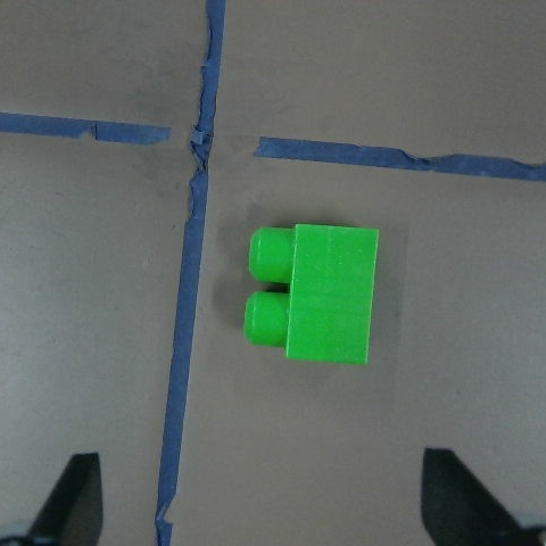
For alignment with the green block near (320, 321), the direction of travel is right.
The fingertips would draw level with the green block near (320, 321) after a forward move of 8.4 cm.
